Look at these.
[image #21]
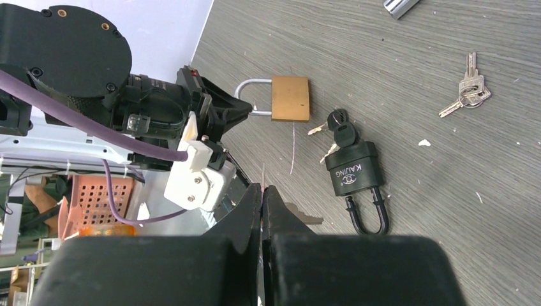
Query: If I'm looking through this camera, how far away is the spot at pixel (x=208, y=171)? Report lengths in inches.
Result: 8.3
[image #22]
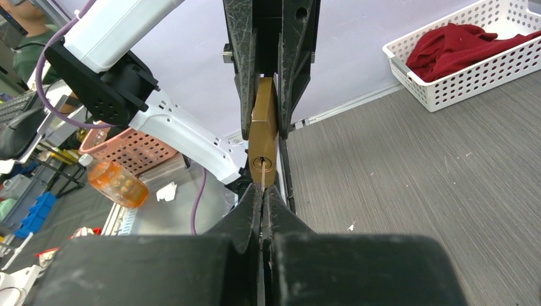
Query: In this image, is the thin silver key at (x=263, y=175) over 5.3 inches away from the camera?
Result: yes
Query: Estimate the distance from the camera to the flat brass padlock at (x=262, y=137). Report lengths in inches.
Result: 6.5
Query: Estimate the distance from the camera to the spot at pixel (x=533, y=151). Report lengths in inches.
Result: 17.4
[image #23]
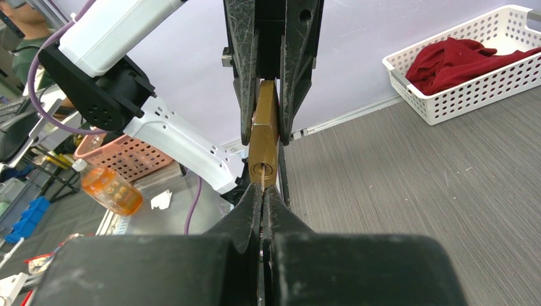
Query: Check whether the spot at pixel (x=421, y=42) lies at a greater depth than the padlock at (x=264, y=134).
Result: yes
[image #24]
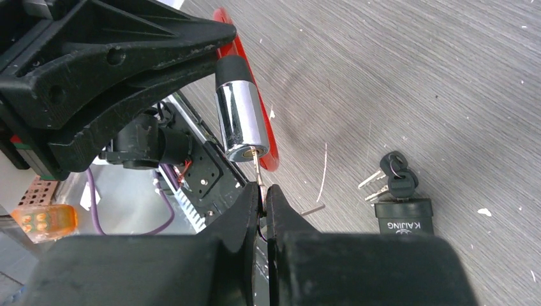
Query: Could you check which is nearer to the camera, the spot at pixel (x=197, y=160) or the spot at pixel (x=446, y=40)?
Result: spot at pixel (x=446, y=40)
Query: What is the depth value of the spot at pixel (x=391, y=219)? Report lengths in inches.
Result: 11.6
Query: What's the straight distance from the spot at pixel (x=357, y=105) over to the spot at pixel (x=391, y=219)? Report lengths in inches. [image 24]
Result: 5.7
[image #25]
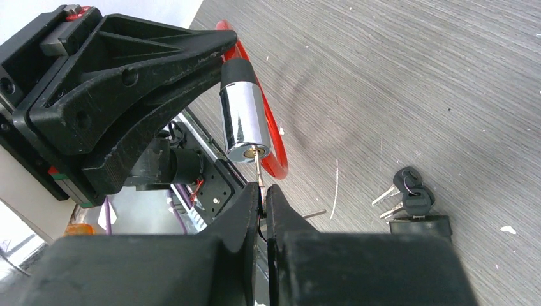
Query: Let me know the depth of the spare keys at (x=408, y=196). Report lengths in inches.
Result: 11.5
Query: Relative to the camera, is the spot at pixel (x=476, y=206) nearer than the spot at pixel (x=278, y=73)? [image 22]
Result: no
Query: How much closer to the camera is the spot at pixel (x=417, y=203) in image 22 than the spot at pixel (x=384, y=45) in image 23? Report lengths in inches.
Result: 7.9
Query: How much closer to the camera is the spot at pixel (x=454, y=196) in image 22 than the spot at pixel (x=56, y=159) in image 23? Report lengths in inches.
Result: 111.6
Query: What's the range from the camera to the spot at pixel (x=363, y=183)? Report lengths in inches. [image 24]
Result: 13.2
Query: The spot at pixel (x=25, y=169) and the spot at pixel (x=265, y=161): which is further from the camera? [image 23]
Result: spot at pixel (x=25, y=169)
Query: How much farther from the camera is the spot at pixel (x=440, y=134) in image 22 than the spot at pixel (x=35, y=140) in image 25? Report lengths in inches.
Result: 17.0
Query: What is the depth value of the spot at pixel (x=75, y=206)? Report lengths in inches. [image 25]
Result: 5.6
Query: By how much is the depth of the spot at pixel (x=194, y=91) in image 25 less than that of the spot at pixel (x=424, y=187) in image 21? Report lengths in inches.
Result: 3.6
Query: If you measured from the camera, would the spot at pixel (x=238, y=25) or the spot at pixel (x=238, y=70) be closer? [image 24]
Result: spot at pixel (x=238, y=70)
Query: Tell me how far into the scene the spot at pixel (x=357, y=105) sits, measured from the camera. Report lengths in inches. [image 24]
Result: 13.7
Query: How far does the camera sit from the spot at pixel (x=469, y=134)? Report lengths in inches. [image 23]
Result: 20.7
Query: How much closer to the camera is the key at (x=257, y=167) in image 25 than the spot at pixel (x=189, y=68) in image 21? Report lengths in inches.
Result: 6.0
